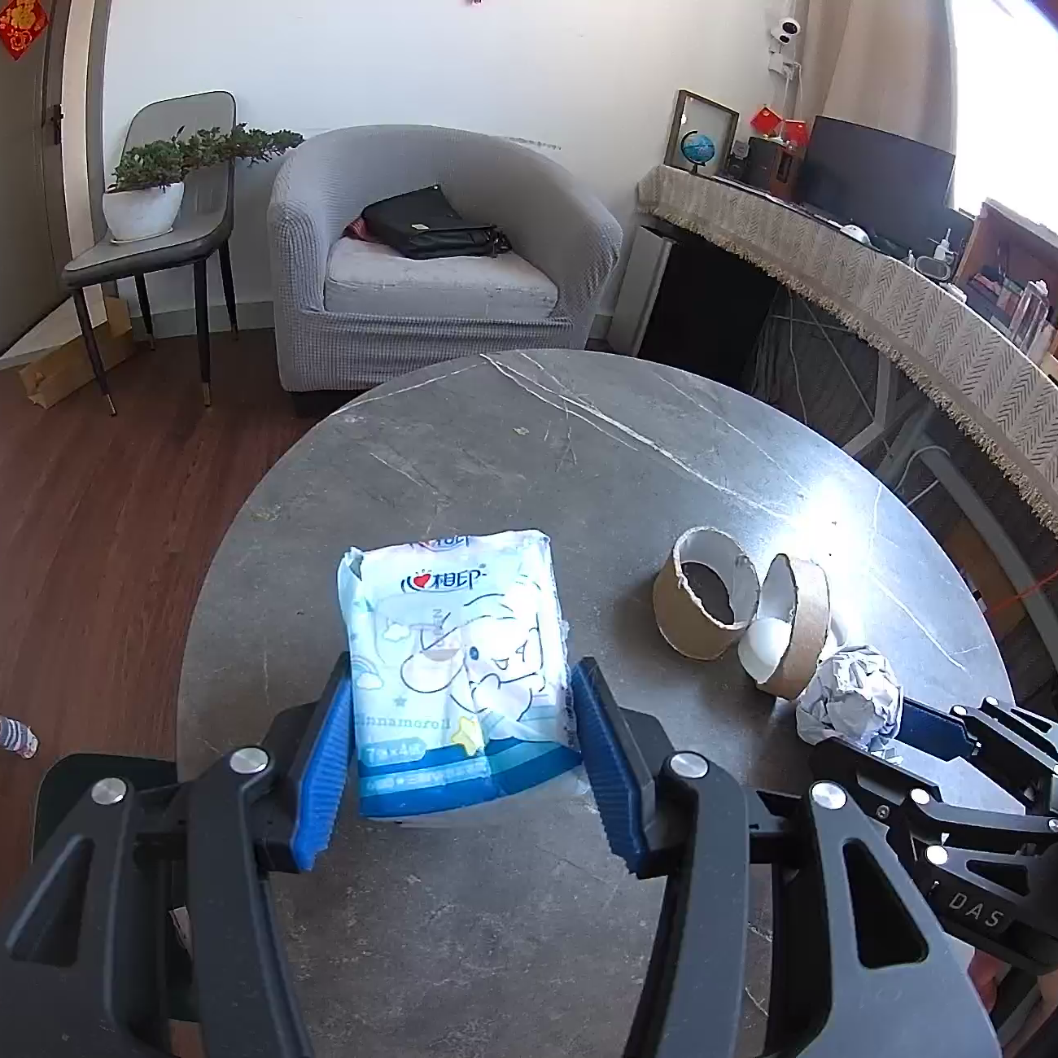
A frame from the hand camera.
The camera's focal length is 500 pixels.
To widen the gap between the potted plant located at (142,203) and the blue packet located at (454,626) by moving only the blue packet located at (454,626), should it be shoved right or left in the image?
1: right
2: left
1

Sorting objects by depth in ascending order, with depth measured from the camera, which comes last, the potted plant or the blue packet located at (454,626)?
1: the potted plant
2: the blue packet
1

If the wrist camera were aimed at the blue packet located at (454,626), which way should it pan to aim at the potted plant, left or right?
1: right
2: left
2

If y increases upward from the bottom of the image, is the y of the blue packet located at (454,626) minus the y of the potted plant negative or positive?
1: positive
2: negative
2

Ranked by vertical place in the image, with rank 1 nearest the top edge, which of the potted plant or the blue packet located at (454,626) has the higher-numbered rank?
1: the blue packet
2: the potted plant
1

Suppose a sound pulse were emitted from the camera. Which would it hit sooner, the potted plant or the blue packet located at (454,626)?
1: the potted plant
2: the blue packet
2

